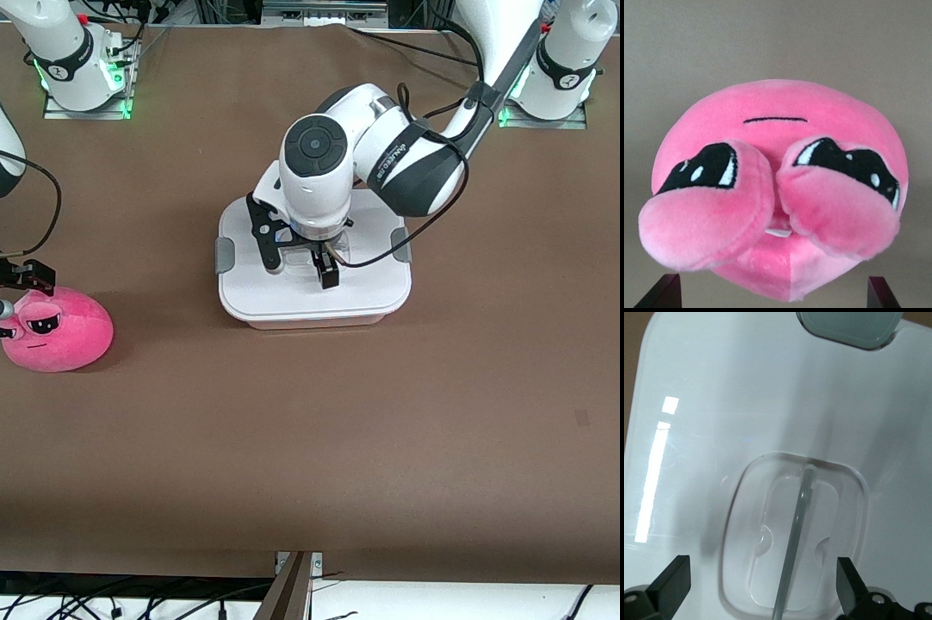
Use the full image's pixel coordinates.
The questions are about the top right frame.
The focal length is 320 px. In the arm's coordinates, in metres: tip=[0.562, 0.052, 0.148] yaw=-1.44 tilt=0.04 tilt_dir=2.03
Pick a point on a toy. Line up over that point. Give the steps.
Toy: pixel (781, 177)
Where the gripper would land: (779, 273)
Gap right in the picture ≈ 0.005 m
Gap up in the picture ≈ 0.060 m
Picture right, in the arm's axes = (cos(yaw), sin(yaw)) = (cos(-1.44), sin(-1.44)) = (0.130, -0.991)
Picture up, in the arm's axes = (-sin(yaw), cos(yaw)) = (0.991, 0.130)
Move = gap right × picture right + gap up × picture up = 0.005 × (0.130, -0.991) + 0.060 × (0.991, 0.130) = (0.060, 0.003) m
Target = tip + move = (0.562, 0.052) + (0.060, 0.003) = (0.622, 0.055) m
Distance to move = √(0.060² + 0.003²) = 0.060 m
Already lined up (within 0.02 m)? 0.060 ≥ 0.02, so no
